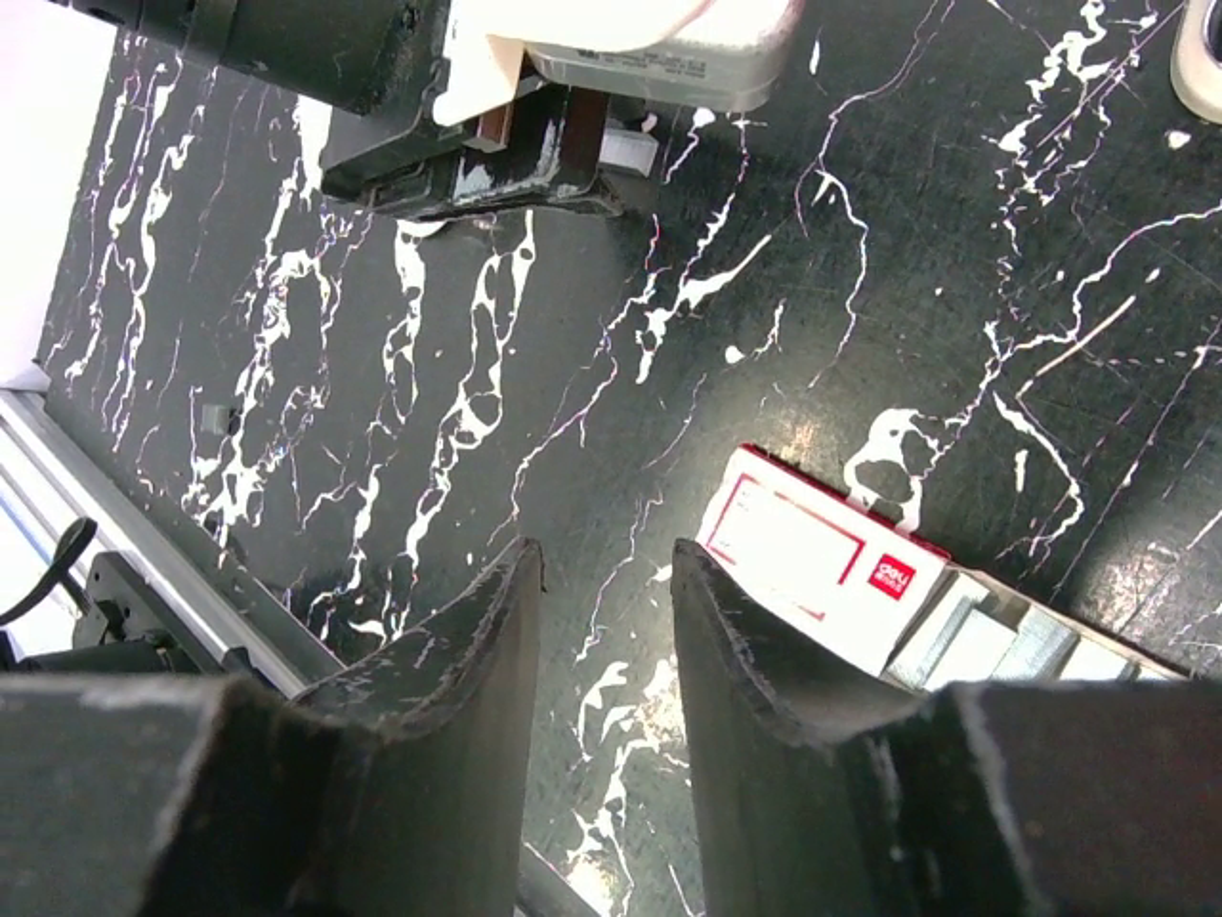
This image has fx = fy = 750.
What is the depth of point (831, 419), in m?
0.227
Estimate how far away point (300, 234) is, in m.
0.363
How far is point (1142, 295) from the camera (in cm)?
18.7
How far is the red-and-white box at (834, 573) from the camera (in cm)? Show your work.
Actual size ≈ 6.6 cm
Opposite edges: (712, 503), (912, 618)
Size in pixels = sqrt((912 - 712)^2 + (618 - 503)^2) = 231 px
Distance = focal length * actual size / size in pixels = 750 * 6.6 / 231 = 21.4 cm
